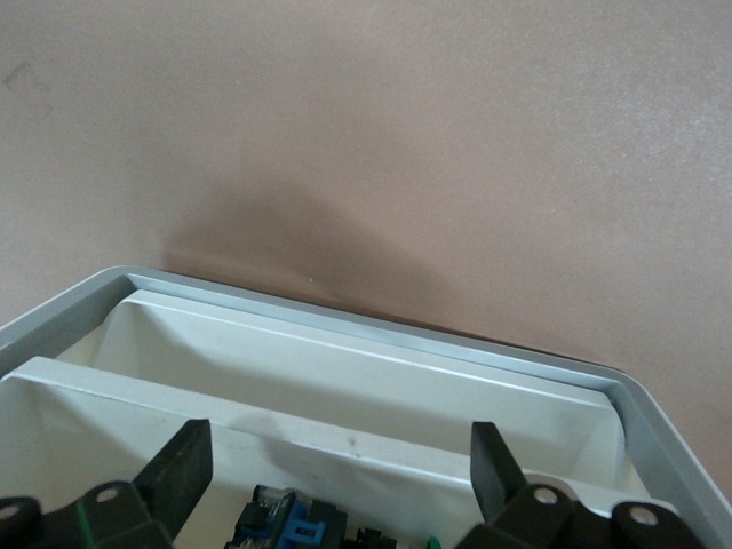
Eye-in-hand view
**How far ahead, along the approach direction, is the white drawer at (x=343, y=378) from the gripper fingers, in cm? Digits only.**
6.0

